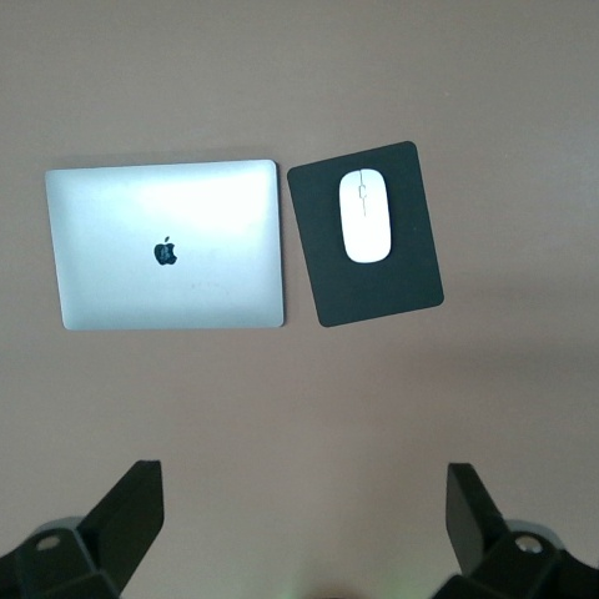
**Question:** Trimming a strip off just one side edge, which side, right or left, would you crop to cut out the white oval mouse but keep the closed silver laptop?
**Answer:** right

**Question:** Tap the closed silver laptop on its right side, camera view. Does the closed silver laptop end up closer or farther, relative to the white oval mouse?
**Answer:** farther

